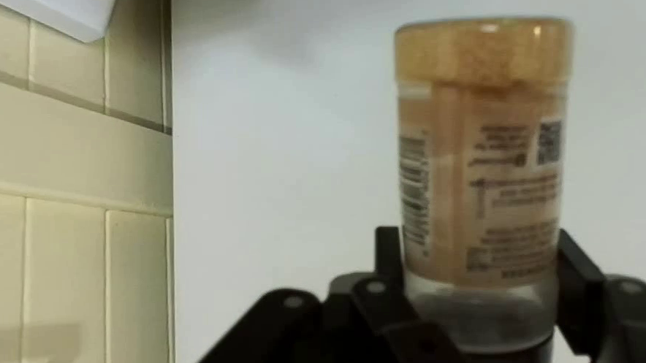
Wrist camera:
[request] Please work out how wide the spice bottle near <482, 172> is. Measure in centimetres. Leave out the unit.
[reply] 3.9
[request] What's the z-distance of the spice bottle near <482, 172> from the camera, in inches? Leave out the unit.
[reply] 4.9
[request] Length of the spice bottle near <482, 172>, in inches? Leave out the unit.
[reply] 3.1
